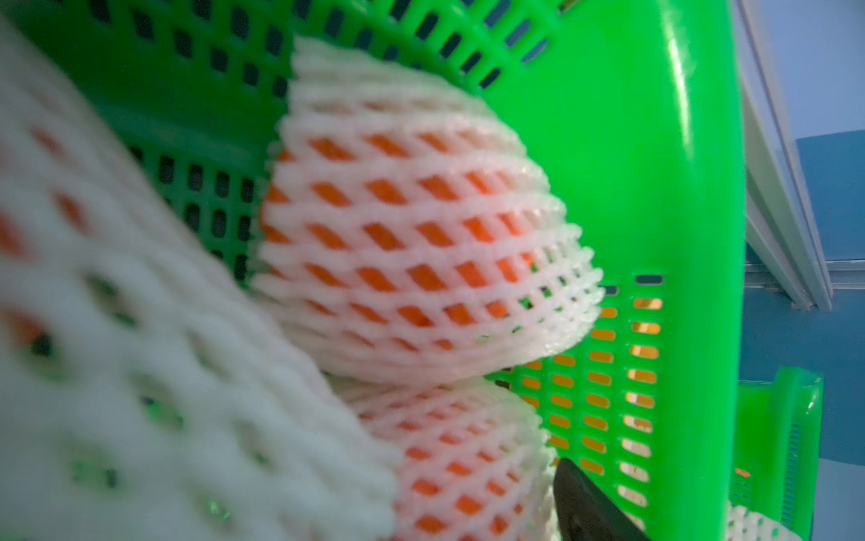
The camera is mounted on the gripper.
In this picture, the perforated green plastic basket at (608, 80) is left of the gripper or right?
right

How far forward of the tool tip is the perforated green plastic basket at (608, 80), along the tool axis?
3.0 cm

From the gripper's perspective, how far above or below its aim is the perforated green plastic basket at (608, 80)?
up by 9.7 cm

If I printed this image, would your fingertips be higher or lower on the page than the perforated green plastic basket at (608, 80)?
lower

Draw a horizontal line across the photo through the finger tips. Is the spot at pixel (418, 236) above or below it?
above

